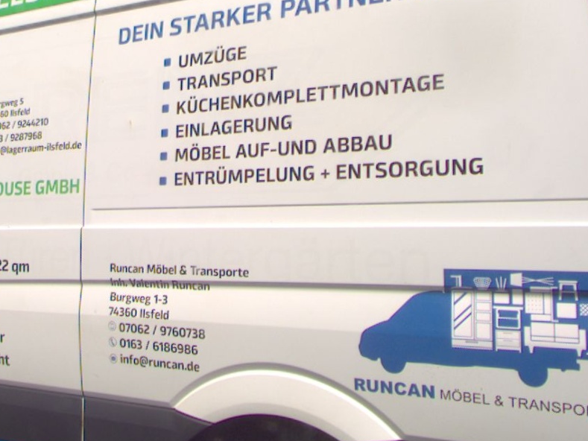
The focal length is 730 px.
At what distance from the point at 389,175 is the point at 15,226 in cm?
141

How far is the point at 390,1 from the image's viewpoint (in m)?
2.25

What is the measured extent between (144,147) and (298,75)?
59 cm

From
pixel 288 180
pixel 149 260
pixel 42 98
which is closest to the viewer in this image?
pixel 288 180

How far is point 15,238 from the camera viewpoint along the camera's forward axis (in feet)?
8.65

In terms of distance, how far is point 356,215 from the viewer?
224cm

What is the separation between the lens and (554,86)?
2.07 metres

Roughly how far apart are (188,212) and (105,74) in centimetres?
63

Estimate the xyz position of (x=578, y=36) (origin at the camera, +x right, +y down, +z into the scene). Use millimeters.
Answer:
(727, -465, 2087)

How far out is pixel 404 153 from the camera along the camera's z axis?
7.03ft

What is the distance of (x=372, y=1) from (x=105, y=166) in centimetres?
104

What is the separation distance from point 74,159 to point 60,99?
23 centimetres

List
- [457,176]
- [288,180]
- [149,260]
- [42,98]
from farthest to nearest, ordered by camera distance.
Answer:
1. [42,98]
2. [149,260]
3. [288,180]
4. [457,176]

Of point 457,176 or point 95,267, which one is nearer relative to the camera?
point 457,176

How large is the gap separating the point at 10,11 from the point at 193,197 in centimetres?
116

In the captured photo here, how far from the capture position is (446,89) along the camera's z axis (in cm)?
214

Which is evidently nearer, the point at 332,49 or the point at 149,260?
the point at 332,49

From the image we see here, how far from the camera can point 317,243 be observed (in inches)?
88.7

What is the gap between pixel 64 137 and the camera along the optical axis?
2582 millimetres

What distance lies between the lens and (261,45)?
238 cm

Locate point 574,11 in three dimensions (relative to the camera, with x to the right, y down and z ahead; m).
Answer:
(0.72, -0.53, 2.09)

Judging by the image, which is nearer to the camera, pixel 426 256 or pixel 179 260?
pixel 426 256

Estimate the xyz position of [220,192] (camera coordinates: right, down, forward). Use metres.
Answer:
(-0.24, -0.09, 2.38)
